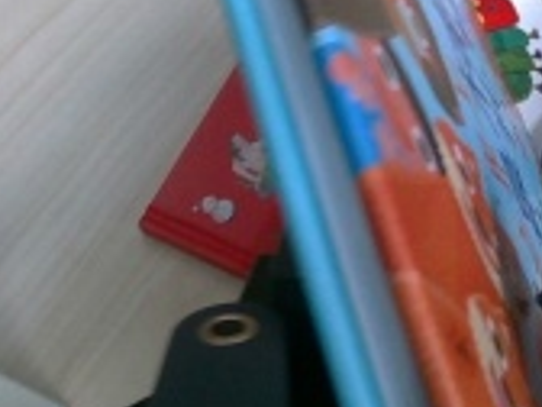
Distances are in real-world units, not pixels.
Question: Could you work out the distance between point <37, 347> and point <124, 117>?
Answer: Roughly 10.0cm in a straight line.

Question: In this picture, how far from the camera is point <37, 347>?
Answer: About 28.9cm from the camera.

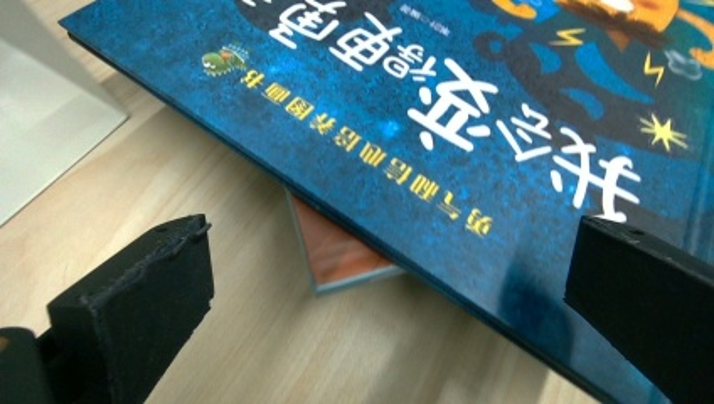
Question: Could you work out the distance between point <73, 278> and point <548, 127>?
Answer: Roughly 17.3cm in a straight line.

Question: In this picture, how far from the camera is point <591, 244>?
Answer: About 7.9cm from the camera.

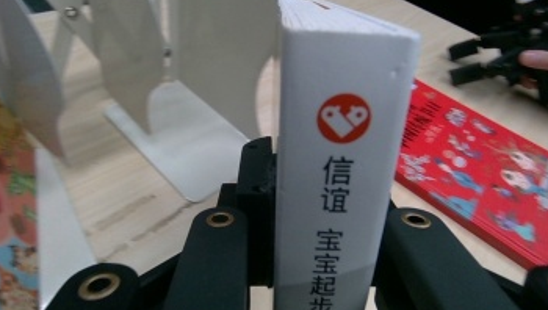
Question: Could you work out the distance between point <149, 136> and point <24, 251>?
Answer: Roughly 12.8cm in a straight line.

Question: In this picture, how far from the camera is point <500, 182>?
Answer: About 32.8cm from the camera.

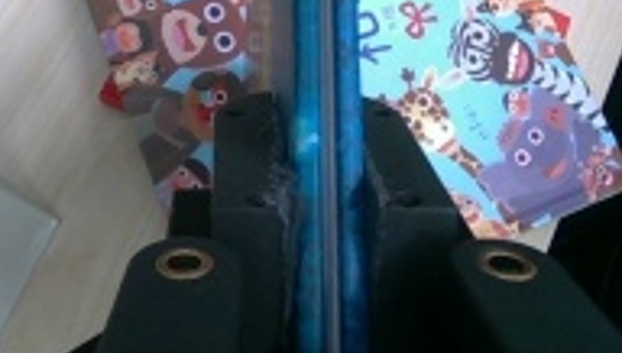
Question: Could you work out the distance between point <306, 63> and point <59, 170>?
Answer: Roughly 33.5cm in a straight line.

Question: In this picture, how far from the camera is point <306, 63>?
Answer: About 8.6cm from the camera.

